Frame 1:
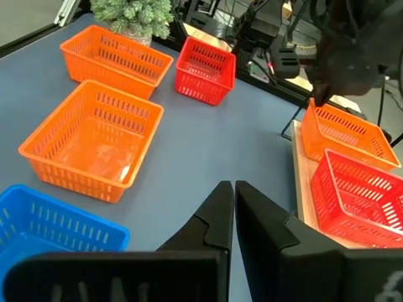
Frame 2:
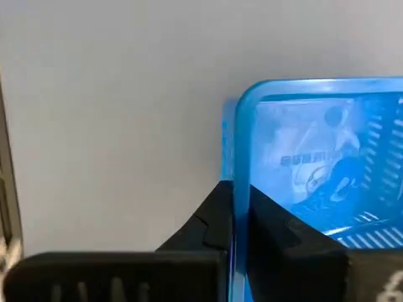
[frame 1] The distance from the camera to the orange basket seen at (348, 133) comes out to 500 mm.
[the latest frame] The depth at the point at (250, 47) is 169 mm.
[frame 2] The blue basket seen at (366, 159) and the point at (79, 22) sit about 206 mm from each other.
